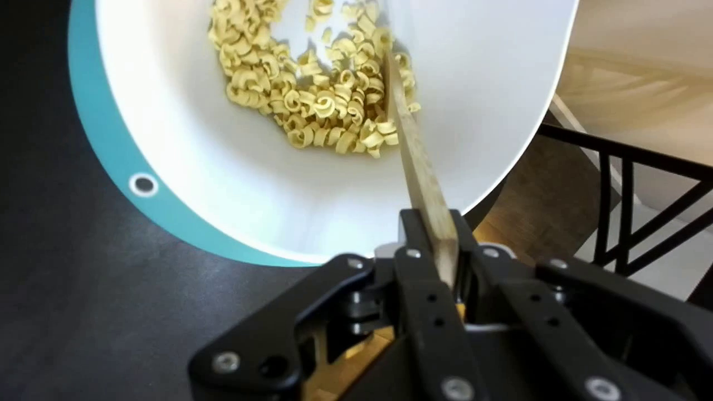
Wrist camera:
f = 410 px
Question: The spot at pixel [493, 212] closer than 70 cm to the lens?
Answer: No

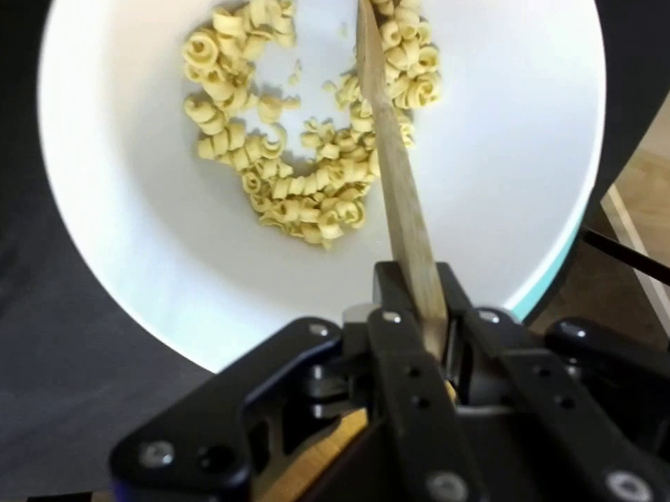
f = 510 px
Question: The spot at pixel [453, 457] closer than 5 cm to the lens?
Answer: No

